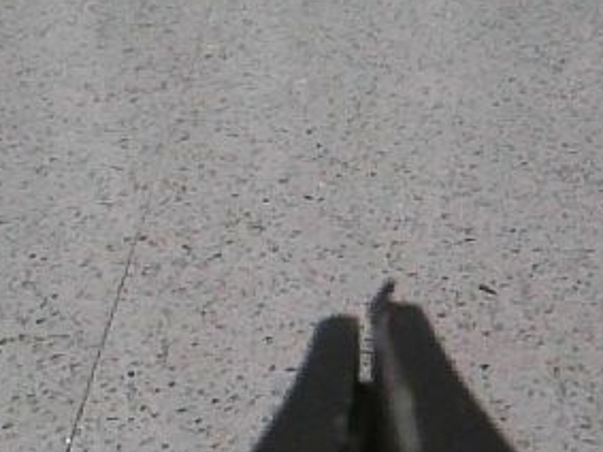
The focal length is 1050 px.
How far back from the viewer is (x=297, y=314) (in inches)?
13.80

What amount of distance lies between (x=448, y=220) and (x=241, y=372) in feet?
0.323

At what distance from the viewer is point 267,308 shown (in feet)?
1.161

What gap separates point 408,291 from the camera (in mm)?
357

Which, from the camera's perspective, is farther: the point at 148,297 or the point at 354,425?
the point at 148,297

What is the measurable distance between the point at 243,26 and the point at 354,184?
134 millimetres

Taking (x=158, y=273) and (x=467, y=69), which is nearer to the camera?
(x=158, y=273)

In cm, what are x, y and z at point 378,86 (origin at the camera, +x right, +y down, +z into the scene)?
(3.3, -6.1, 45.3)

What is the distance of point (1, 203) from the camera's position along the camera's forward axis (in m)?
0.402

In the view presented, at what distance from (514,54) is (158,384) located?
0.233 m

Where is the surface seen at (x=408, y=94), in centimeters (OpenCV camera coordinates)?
(4.6, -5.6, 44.6)

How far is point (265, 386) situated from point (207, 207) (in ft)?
0.294

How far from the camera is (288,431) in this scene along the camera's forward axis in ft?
0.295

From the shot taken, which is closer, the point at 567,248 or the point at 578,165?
the point at 567,248

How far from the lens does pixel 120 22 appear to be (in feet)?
1.656

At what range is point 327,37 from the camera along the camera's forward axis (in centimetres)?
48.7

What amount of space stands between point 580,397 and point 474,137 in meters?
0.135

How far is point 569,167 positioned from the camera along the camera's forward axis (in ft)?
1.322

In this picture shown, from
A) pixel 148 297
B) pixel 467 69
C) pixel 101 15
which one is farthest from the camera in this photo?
pixel 101 15

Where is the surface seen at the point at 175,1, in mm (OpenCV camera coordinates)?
(-63, -112, 520)

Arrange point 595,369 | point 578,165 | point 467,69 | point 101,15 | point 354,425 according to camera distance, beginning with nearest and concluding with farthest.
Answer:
point 354,425
point 595,369
point 578,165
point 467,69
point 101,15

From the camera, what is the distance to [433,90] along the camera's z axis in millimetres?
449

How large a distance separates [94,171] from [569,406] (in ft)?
0.662
